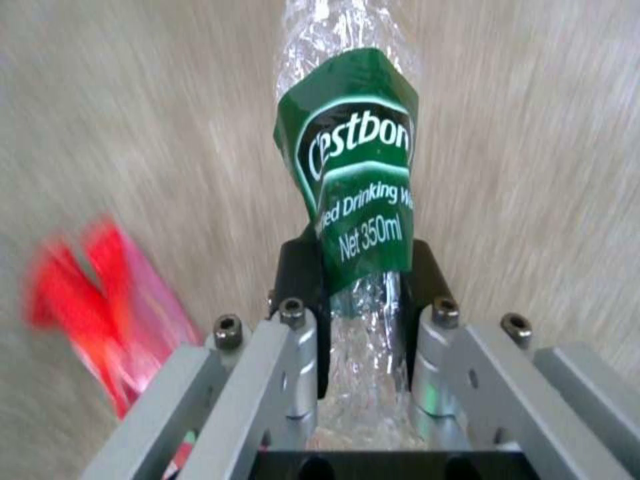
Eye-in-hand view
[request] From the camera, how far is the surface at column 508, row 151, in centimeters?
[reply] About 24.8 centimeters from the camera.
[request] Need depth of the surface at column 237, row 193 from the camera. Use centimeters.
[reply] About 26.2 centimeters from the camera.
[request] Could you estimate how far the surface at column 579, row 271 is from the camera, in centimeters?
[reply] That's 20.9 centimeters.
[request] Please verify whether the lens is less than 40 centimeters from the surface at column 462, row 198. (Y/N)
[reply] Y
